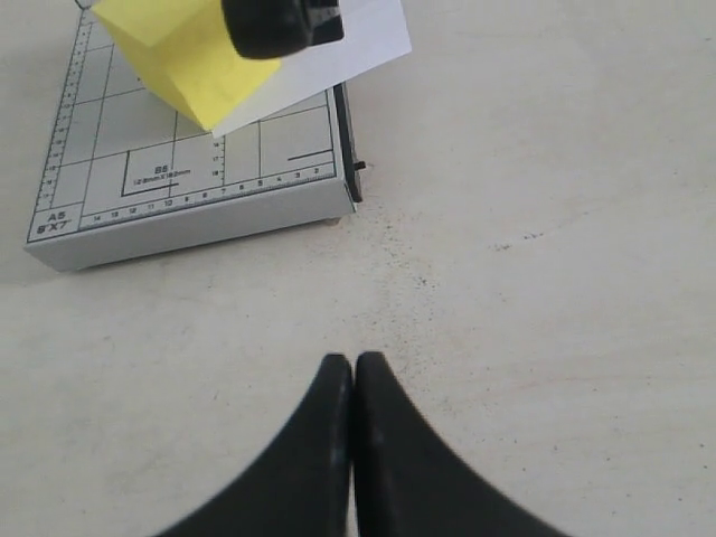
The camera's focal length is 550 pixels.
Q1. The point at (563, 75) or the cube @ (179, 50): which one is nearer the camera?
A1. the cube @ (179, 50)

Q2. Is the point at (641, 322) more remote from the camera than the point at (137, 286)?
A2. nope

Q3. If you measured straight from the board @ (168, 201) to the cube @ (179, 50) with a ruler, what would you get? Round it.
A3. 8 centimetres

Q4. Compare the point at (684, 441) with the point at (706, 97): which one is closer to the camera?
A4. the point at (684, 441)

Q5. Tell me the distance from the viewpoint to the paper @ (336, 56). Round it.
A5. 32 centimetres

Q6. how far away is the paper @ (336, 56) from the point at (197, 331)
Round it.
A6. 17 centimetres

